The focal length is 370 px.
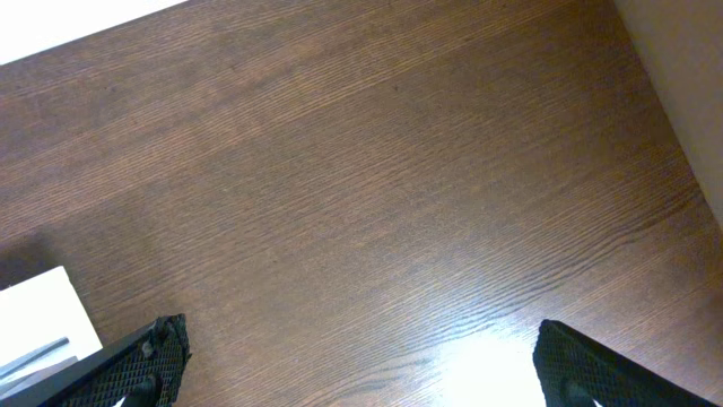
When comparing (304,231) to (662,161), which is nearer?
(304,231)

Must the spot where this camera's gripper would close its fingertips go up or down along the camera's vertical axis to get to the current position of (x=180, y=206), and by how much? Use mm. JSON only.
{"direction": "up", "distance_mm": 31}

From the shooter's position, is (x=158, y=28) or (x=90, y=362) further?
(x=158, y=28)

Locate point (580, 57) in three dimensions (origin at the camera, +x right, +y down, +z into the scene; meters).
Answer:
(0.248, -0.162, 0.406)

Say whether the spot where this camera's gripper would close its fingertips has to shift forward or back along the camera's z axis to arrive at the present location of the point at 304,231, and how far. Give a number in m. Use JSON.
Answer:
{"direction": "forward", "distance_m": 0.262}

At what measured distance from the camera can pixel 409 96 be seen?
380 millimetres

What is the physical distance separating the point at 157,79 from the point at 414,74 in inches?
10.06

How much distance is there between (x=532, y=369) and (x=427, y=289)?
136 millimetres

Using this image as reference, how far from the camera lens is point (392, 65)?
15.01 inches

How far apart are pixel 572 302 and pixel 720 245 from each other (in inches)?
7.46

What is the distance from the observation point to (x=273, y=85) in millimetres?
366

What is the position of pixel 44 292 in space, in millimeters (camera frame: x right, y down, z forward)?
(-246, 71, 284)

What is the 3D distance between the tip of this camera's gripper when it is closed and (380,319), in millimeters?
275

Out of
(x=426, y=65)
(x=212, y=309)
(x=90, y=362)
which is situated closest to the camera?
(x=90, y=362)

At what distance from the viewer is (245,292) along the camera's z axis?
1.135ft

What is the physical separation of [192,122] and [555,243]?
1.275 ft

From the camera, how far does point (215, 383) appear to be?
1.103 ft

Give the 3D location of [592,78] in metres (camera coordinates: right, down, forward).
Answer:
(0.262, -0.138, 0.406)

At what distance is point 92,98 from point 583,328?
1.776ft

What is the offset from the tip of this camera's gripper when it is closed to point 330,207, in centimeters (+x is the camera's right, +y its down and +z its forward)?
(-2.7, -3.0, 26.7)

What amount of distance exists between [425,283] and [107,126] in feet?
1.121

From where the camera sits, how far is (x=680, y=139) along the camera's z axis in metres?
0.411

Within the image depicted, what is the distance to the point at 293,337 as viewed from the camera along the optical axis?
0.347 meters

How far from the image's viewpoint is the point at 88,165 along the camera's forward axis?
0.340 metres

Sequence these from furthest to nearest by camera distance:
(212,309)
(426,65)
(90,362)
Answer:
(426,65)
(212,309)
(90,362)

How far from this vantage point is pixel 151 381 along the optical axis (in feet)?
0.265

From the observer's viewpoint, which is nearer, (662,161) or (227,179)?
(227,179)
